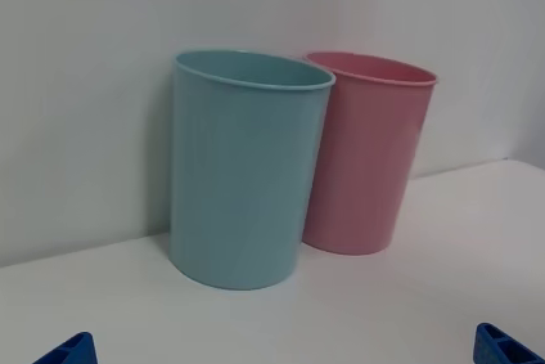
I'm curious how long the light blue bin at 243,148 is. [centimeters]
Approximately 26.7 cm
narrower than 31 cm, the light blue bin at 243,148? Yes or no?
Yes
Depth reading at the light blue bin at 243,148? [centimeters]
Approximately 46.9 cm
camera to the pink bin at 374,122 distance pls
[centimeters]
Approximately 56.1 cm
